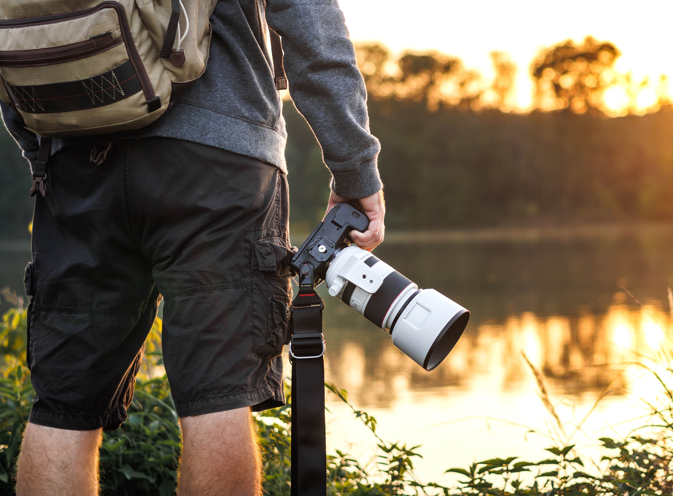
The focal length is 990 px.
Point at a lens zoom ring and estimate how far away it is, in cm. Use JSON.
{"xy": [385, 297], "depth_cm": 159.2}
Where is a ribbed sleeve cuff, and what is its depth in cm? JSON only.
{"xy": [356, 181], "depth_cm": 155.3}
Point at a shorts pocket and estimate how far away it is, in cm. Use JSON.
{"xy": [270, 295], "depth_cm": 147.6}
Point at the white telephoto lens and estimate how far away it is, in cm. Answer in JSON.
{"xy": [398, 305], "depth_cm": 158.7}
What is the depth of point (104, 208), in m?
1.463
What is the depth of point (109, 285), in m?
1.498
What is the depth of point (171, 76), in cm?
144.2
